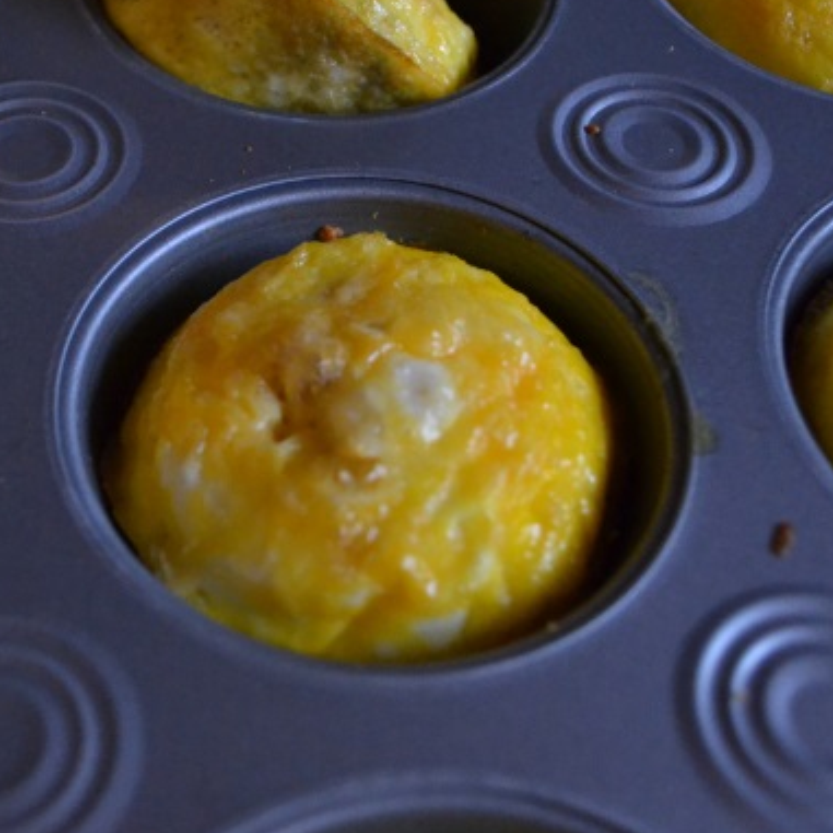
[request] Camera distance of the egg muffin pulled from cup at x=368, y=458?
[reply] 21.6 centimetres
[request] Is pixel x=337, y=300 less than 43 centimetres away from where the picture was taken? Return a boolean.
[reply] True
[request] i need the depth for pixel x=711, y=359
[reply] 22.8 centimetres
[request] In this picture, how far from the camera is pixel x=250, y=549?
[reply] 21.5 centimetres
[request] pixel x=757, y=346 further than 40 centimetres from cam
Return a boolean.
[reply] False
